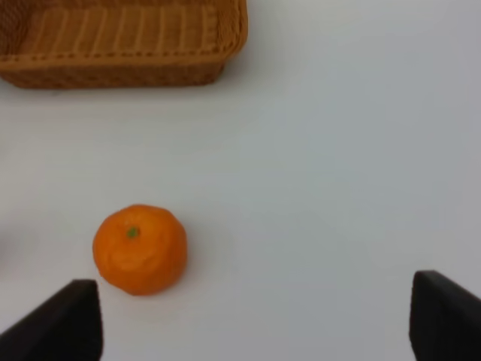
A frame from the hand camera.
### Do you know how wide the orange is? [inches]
2.8

